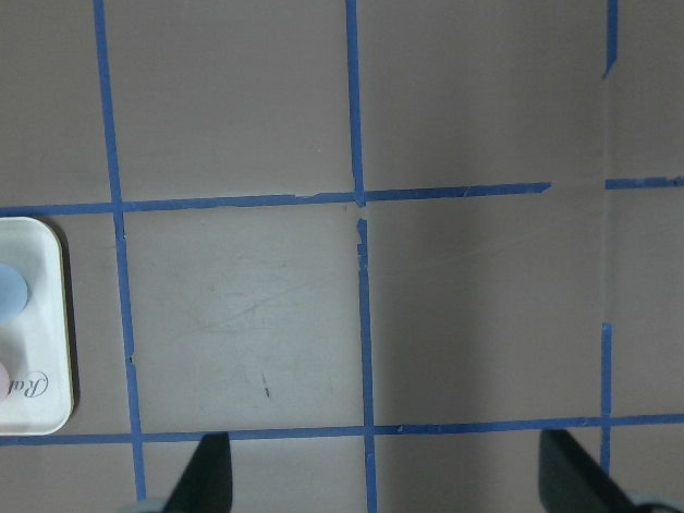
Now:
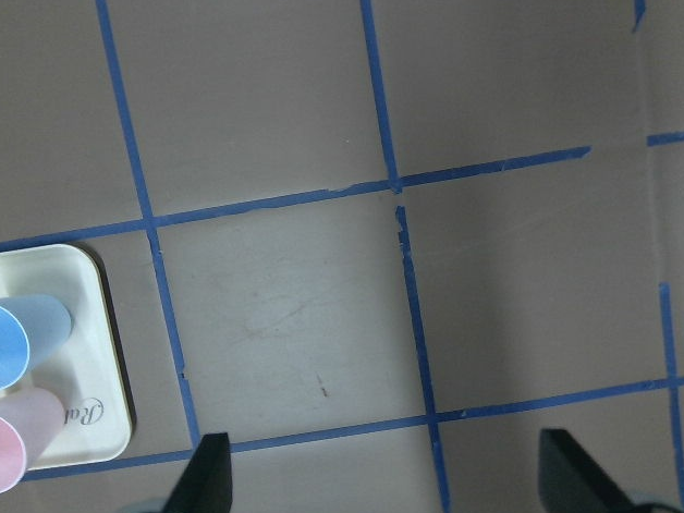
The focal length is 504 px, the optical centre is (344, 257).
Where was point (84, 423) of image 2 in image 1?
[27, 395]
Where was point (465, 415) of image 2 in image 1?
[402, 431]
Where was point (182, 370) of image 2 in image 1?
[131, 354]
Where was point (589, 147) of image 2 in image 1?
[550, 184]
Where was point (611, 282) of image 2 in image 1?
[557, 317]
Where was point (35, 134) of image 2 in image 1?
[16, 107]
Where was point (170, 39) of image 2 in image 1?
[158, 32]
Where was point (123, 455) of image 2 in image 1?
[61, 431]
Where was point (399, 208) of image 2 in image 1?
[361, 221]
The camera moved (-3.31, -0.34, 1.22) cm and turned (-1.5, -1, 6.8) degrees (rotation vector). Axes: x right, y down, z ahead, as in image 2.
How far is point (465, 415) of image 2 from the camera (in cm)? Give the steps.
Same point in image 1: (402, 431)
Lens distortion: small
With the camera's turn undone = (402, 431) rotated by (1.5, 1, -6.8) degrees = (430, 408)
Shift in x = 430 − 465 = -35 px
Pixels from centre = 430 − 344 = 86 px
Depth = (focal length × move right − pixels from centre × move ahead) / shift = (504 × (-3.31) − 86 × 1.22) / (-35) = (-1668.24 − 104.92) / (-35) = -1773.16 / (-35) = 50.7 cm
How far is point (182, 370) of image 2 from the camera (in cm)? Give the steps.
Same point in image 1: (131, 354)
Lens distortion: small
With the camera's turn undone = (131, 354) rotated by (1.5, 1, -6.8) degrees = (154, 363)
Shift in x = 154 − 182 = -28 px
Pixels from centre = 154 − 344 = -190 px
Depth = (focal length × move right − pixels from centre × move ahead) / shift = (504 × (-3.31) − (-190) × 1.22) / (-28) = (-1668.24 − (-231.8)) / (-28) = -1436.44 / (-28) = 51.3 cm
